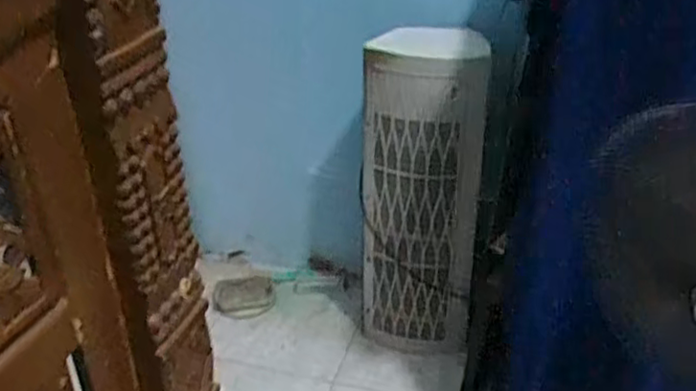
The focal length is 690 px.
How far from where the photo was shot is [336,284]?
6.864 ft

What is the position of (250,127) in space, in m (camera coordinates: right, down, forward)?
(-0.259, -0.180, 1.838)

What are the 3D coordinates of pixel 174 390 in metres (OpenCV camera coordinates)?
(-0.232, 0.262, 0.926)

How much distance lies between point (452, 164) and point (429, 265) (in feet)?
0.883

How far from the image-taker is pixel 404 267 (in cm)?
174.9

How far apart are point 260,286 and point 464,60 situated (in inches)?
36.38

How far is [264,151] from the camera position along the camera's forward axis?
1.894 metres

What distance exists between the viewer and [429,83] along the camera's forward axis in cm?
154.0

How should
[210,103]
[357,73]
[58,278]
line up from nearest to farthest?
[58,278]
[357,73]
[210,103]

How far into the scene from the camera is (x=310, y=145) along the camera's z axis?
1.816 m

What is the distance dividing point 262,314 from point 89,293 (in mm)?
1248

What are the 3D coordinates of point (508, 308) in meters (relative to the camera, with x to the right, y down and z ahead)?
(0.345, 0.242, 1.482)

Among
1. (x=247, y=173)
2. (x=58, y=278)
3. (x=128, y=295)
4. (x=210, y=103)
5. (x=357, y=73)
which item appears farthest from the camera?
(x=247, y=173)

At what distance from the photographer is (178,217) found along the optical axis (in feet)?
2.759

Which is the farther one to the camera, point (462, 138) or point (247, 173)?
point (247, 173)

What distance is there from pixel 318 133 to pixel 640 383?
93.6 centimetres

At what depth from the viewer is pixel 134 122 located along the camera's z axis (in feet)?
2.382

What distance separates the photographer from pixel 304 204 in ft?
6.741

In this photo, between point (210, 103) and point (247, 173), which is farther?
point (247, 173)

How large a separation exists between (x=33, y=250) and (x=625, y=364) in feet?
3.854

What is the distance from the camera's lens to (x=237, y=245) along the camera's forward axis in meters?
2.197

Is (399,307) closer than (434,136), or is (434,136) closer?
(434,136)

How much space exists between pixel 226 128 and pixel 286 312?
0.561 metres
